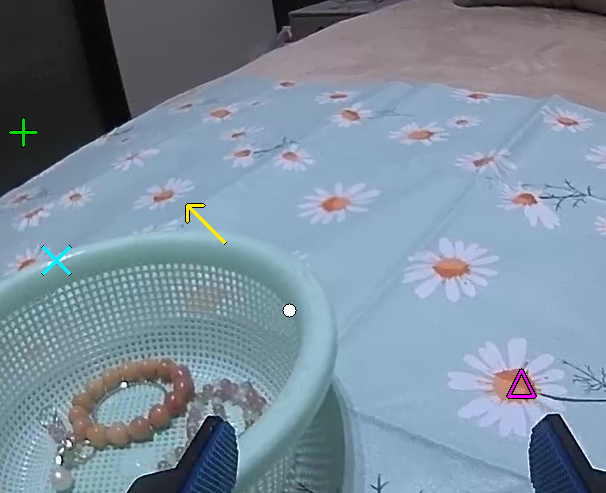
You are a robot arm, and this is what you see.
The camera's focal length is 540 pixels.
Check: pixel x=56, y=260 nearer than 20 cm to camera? No
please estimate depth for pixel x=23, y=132 154.5 cm
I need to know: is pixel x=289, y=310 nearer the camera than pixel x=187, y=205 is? Yes
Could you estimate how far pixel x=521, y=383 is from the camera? 24.1 cm
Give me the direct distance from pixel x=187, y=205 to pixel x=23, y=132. 138.9 cm
